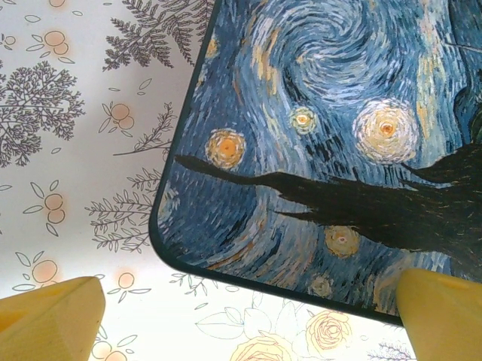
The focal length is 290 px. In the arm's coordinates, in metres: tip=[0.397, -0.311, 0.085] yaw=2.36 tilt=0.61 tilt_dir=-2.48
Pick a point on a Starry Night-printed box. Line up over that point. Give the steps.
Starry Night-printed box: at (324, 176)
Going straight down, the gripper lands at: (237, 262)
Error right in the image ≈ 0.025 m
Error up in the image ≈ 0.036 m
Image right, in the arm's axes = (cos(yaw), sin(yaw)) = (cos(2.36), sin(2.36)) = (-0.710, 0.704)
Image up, in the arm's axes = (-sin(yaw), cos(yaw)) = (-0.704, -0.710)
Move = error right × image right + error up × image up = 0.025 × (-0.710, 0.704) + 0.036 × (-0.704, -0.710) = (-0.043, -0.008) m
Target = tip + move = (0.397, -0.311) + (-0.043, -0.008) = (0.354, -0.319) m
Length of the move = √((-0.043)² + (-0.008)²) = 0.044 m
Already lined up (within 0.02 m)? 0.044 ≥ 0.02, so no
